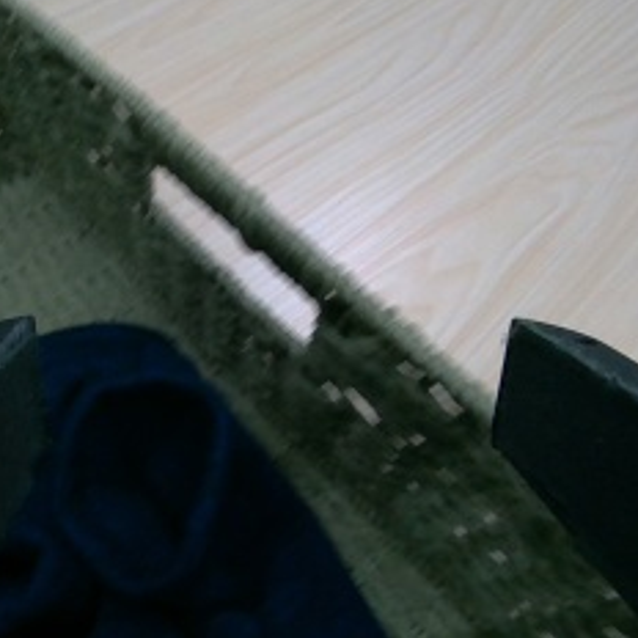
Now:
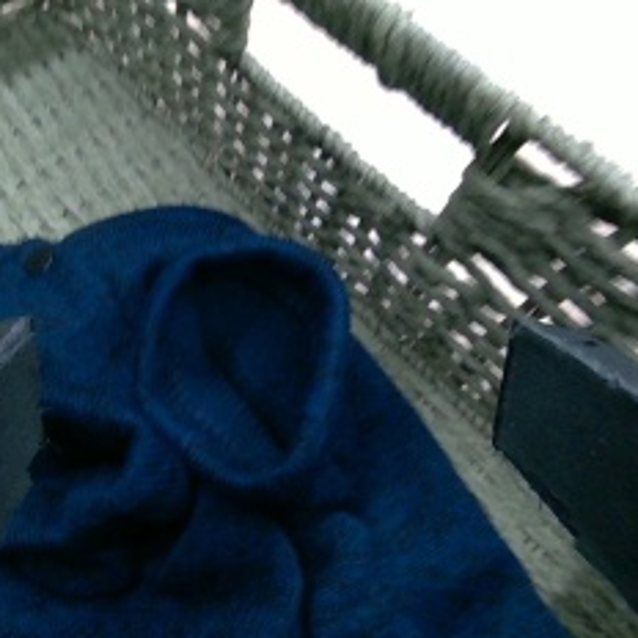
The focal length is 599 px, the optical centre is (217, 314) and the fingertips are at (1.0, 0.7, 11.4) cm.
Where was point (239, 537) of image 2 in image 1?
out of view
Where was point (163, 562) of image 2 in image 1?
out of view
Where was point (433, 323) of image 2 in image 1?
[321, 431]
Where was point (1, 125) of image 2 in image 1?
out of view
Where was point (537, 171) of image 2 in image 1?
[364, 326]
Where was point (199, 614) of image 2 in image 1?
out of view
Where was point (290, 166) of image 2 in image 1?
[197, 293]
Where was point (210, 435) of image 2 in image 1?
[113, 546]
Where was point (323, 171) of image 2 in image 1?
[220, 301]
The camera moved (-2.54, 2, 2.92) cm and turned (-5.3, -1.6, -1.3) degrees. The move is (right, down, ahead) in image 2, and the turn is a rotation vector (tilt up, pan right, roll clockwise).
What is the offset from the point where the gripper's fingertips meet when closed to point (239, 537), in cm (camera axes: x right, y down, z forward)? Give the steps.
In image 1: out of view, so can't triangulate
Depth ≈ 15.0 cm
Right of the camera = (x − centre x) × depth ÷ focal length = (239 − 217) × 15.0 ÷ 599 = 0.6 cm
Down from the camera = (y − centre y) × depth ÷ focal length = (537 − 314) × 15.0 ÷ 599 = 5.6 cm
Offset = (right, down, depth) − fingertips = (0.6, 5.6, 15.0) − (1.0, 0.7, 11.4) = (-0.4, 4.9, 3.6) cm
If I closed now, would that point be between the fingertips? no
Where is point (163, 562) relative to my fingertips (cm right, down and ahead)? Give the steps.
In image 1: out of view, so can't triangulate
Depth ≈ 15.4 cm
Right of the camera = (x − centre x) × depth ÷ focal length = (163 − 217) × 15.4 ÷ 599 = -1.4 cm
Down from the camera = (y − centre y) × depth ÷ focal length = (562 − 314) × 15.4 ÷ 599 = 6.4 cm
Offset = (right, down, depth) − fingertips = (-1.4, 6.4, 15.4) − (1.0, 0.7, 11.4) = (-2.4, 5.7, 4.0) cm
If I closed now, would that point be between the fingertips? no
